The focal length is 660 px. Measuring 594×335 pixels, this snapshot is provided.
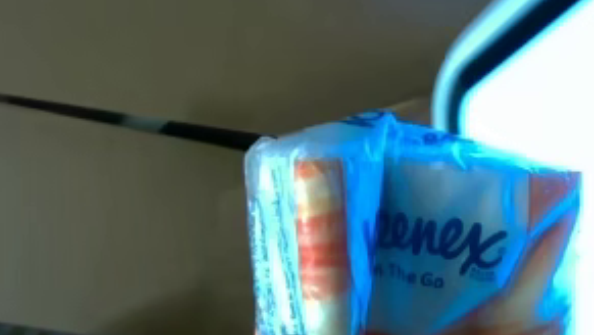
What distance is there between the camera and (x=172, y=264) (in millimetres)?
925

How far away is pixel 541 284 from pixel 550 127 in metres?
0.045

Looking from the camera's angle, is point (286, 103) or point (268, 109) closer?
point (286, 103)

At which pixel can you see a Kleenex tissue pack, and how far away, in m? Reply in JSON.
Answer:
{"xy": [437, 276], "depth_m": 0.092}

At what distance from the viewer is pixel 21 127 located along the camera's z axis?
900 millimetres

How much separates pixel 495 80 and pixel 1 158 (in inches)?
33.88

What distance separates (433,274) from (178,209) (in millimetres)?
865

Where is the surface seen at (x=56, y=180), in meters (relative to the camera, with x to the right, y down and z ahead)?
(-0.318, 0.016, 0.904)

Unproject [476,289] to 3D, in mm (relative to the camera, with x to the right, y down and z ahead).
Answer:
(25, 17, 92)

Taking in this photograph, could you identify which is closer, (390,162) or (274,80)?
(390,162)

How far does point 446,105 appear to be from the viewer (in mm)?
159

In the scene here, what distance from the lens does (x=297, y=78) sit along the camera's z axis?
444 mm

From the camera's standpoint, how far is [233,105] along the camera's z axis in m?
0.571

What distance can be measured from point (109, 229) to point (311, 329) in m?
0.863

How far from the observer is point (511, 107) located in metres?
0.139

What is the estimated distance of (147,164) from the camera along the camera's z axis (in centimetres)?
93.6

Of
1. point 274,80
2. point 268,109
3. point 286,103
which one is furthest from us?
point 268,109

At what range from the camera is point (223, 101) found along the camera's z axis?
21.86 inches
